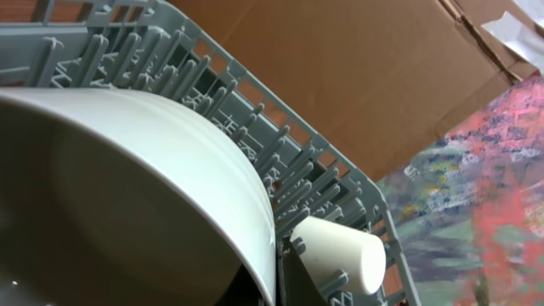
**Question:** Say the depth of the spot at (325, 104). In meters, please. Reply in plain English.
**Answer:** The depth of the spot at (325, 104) is 0.767 metres.

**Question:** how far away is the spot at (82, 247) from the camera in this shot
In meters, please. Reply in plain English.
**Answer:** The picture puts the spot at (82, 247) at a depth of 0.123 metres.

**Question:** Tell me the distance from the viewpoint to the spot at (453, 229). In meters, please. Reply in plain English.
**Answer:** The picture puts the spot at (453, 229) at a depth of 0.883 metres.

